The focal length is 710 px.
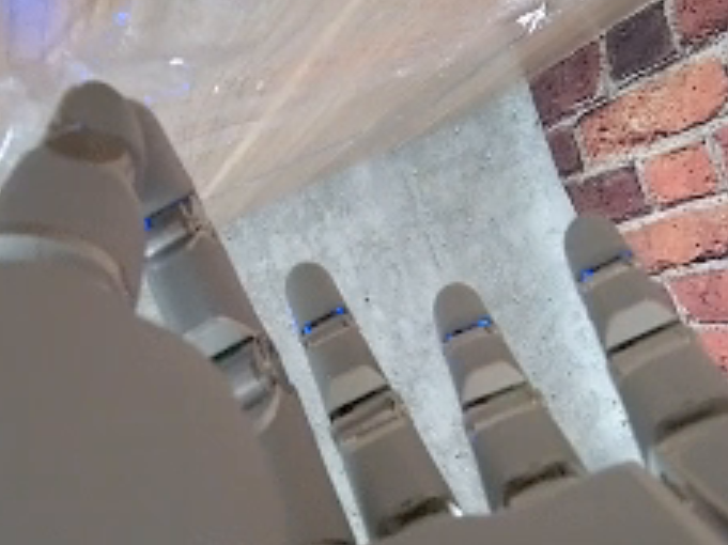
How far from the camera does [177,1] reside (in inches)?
9.13

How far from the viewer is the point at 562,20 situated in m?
0.632

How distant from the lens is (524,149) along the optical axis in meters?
1.066

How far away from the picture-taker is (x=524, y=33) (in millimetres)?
589

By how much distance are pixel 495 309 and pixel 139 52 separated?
0.812 m

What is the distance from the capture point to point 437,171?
1.000 meters

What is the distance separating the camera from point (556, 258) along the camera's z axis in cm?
107.0

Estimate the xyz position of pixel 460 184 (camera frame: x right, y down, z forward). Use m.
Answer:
(0.129, -0.107, 1.012)

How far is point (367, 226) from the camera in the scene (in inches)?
37.19

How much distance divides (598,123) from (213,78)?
671 mm

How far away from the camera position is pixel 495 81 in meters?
0.821

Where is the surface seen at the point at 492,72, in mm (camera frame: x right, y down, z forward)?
(123, -177, 733)

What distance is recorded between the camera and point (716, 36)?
74.3 centimetres

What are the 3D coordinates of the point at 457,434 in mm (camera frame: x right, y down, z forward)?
(124, 205, 961)
